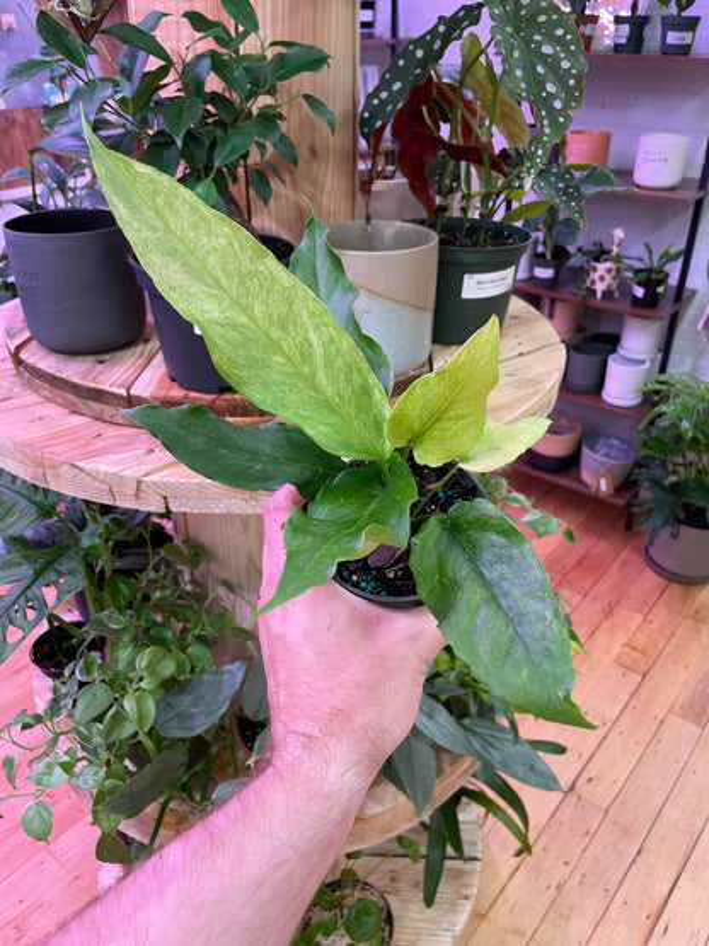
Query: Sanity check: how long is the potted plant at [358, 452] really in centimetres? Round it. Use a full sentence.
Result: At its longest, the potted plant at [358, 452] measures roughly 44 centimeters.
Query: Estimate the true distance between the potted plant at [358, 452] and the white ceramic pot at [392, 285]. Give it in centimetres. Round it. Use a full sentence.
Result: Measured point to point, the potted plant at [358, 452] and the white ceramic pot at [392, 285] are 31 centimeters apart.
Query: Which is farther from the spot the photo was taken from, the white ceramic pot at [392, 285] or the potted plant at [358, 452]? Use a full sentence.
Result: Measured from the camera, the farther of the white ceramic pot at [392, 285] and the potted plant at [358, 452] is the white ceramic pot.
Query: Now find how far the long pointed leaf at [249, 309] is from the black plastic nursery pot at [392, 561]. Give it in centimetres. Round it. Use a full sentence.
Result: The Euclidean distance from the black plastic nursery pot at [392, 561] to the long pointed leaf at [249, 309] measures 23 centimeters.
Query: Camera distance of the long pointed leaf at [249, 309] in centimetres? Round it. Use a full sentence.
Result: The distance between the lens and the long pointed leaf at [249, 309] is 52 centimeters.
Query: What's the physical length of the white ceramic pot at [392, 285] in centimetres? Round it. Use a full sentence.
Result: At its longest, the white ceramic pot at [392, 285] measures roughly 14 centimeters.
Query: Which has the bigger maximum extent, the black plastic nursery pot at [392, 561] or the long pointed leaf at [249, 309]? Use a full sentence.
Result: When the black plastic nursery pot at [392, 561] is compared to the long pointed leaf at [249, 309], the one with the greater longest dimension is the long pointed leaf.
